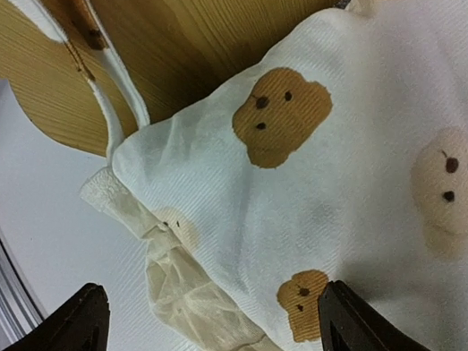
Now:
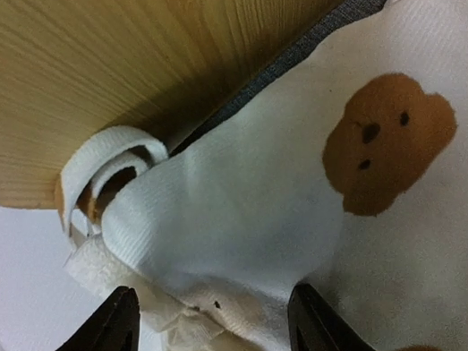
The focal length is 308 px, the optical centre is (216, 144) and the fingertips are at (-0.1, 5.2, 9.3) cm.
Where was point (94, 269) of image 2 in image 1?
[102, 189]
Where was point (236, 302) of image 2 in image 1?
[190, 227]
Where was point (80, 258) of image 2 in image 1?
[93, 182]
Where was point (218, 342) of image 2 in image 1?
[176, 256]
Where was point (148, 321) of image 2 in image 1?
[133, 229]
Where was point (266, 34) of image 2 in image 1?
[243, 42]
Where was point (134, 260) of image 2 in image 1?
[130, 183]
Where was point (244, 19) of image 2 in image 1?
[218, 33]
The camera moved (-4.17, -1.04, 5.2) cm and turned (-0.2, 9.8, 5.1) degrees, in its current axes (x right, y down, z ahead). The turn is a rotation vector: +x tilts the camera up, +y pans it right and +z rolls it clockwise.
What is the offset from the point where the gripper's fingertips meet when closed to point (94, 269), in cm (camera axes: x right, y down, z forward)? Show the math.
Same point in image 1: (102, 189)
Lens distortion: too large to triangulate
Depth by eye: about 10.0 cm
Right of the camera: about -4.5 cm
Down from the camera: about 4.5 cm
Offset = (right, down, depth) - fingertips = (-4.5, 4.5, 10.0) - (-0.1, 5.2, 9.3) = (-4.4, -0.7, 0.7) cm
Between the fingers? maybe
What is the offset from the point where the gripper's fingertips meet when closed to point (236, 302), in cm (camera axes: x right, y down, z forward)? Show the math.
Same point in image 1: (190, 227)
Lens distortion: large, but it mostly cancels out here
With the camera's turn undone = (190, 227) rotated by (0.2, -9.8, -5.1) degrees = (144, 233)
Shift in x = 144 - 236 = -92 px
Pixels from centre = 144 - 216 = -72 px
Depth = (focal length * move right - pixels from centre * move ahead) / shift = (308 * (-4.17) - (-72) * 5.2) / (-92) = (-1284.36 - (-374.4)) / (-92) = -909.96 / (-92) = 9.9 cm
Right of the camera: about 0.7 cm
Down from the camera: about 5.5 cm
Offset = (right, down, depth) - fingertips = (0.7, 5.5, 9.9) - (-0.1, 5.2, 9.3) = (0.8, 0.3, 0.6) cm
Between the fingers? yes
